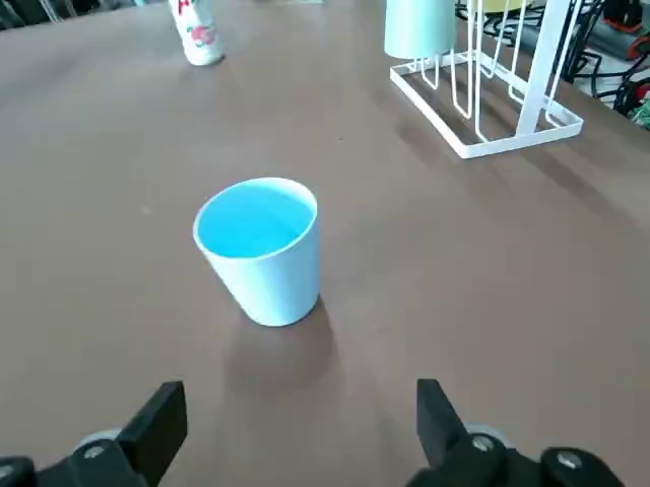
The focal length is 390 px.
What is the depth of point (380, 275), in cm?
30.1
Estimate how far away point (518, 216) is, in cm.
32.7
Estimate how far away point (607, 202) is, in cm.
32.6
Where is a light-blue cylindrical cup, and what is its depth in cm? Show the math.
Location: (256, 230)
Opposite edges: (231, 186), (314, 304)
Size in pixels = √((314 - 231)² + (304 - 186)²) = 144 px
Physical size ≈ 9.8 cm
Depth = focal length · physical size / size in pixels = 390 · 9.8 / 144 = 26.5 cm
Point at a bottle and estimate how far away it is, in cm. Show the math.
Location: (193, 14)
Opposite edges: (180, 34), (215, 25)
Size in pixels = √((215 - 180)² + (34 - 25)²) = 36 px
Physical size ≈ 5.8 cm
Depth = focal length · physical size / size in pixels = 390 · 5.8 / 36 = 62.8 cm
